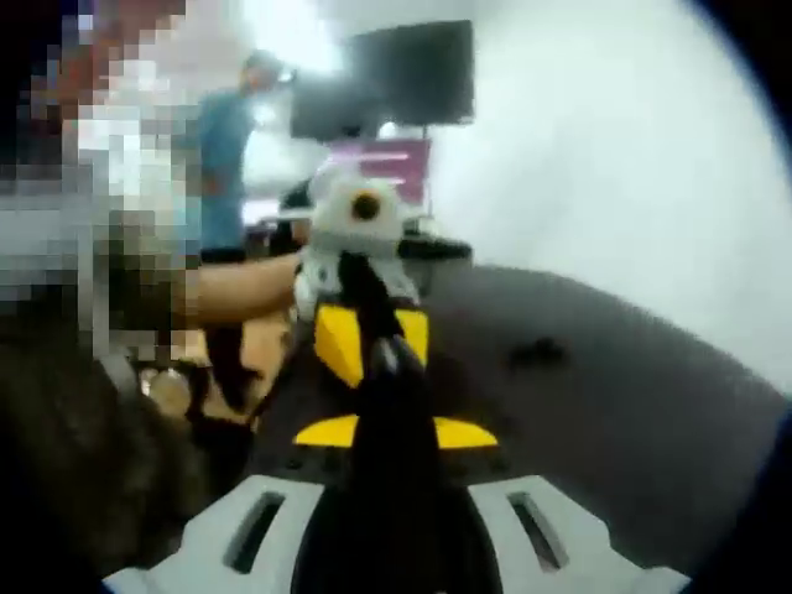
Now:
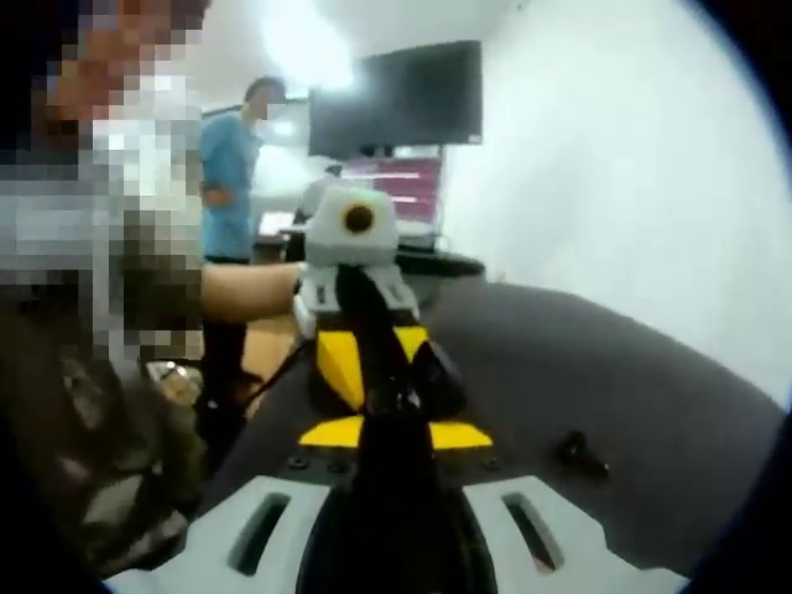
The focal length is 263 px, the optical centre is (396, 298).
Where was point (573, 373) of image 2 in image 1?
[577, 363]
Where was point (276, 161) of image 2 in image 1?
[260, 144]
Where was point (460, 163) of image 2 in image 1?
[448, 144]
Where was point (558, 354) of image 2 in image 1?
[560, 343]
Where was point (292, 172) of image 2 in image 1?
[275, 155]
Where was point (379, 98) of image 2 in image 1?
[365, 78]
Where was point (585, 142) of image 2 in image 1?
[578, 126]
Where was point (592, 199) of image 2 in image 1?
[584, 183]
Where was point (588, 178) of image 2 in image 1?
[580, 162]
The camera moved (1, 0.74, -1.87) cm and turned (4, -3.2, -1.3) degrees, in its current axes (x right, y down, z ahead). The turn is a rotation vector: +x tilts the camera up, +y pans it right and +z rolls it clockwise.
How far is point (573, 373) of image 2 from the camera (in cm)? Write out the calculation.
In image 1: (577, 363)
Lens distortion: too large to triangulate
Depth by eye: about 20.4 cm
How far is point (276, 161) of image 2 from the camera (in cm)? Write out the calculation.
In image 1: (260, 144)
Lens distortion: too large to triangulate
Depth by eye: about 215.6 cm
